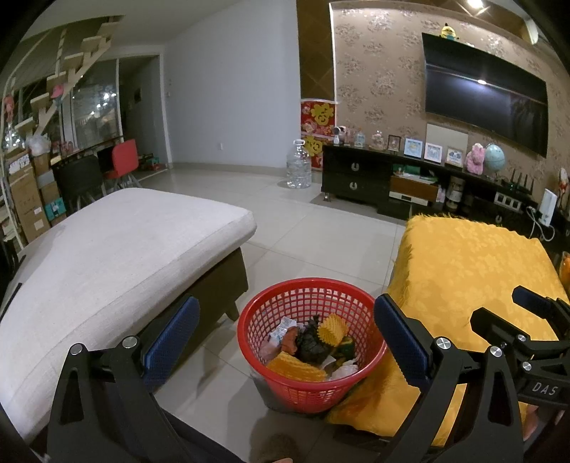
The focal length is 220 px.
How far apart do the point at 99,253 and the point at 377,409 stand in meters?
0.606

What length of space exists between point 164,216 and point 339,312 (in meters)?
0.497

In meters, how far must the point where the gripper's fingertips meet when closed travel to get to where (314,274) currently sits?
0.870

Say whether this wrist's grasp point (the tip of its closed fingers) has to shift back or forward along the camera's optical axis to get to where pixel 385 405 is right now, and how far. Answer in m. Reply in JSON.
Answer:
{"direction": "forward", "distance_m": 0.050}

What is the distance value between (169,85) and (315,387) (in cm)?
386.2

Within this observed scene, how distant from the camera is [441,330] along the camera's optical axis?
0.845 feet

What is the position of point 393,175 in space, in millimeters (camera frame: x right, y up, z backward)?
(745, 424, -1353)

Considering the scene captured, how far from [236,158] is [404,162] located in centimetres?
194.2

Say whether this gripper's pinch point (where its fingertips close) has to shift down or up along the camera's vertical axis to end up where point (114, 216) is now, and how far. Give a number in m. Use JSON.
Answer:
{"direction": "up", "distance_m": 0.101}

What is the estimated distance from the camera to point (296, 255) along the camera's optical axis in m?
1.107

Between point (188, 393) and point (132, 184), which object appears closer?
point (188, 393)

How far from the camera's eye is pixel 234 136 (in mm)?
2376

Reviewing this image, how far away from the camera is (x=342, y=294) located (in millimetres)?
359

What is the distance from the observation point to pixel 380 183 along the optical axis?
140.2 cm

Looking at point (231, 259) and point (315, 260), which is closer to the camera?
point (231, 259)

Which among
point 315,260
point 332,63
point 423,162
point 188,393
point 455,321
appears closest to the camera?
point 455,321

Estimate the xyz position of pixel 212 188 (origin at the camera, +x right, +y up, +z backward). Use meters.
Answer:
(-0.736, 0.485, -2.098)

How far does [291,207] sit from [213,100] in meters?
1.875

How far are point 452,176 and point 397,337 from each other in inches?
66.59

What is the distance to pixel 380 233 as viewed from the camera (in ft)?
4.163

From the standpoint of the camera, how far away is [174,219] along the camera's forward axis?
522 millimetres

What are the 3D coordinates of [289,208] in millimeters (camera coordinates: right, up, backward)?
(23, 205, -1597)

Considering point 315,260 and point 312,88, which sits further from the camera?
point 312,88

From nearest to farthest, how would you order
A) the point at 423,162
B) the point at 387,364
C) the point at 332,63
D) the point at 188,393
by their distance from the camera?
1. the point at 387,364
2. the point at 188,393
3. the point at 423,162
4. the point at 332,63

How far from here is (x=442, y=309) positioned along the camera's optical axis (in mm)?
292

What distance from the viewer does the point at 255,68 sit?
180.5 cm

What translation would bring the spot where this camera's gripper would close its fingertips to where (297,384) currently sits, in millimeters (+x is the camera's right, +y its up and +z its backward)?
(13, -123, -66)
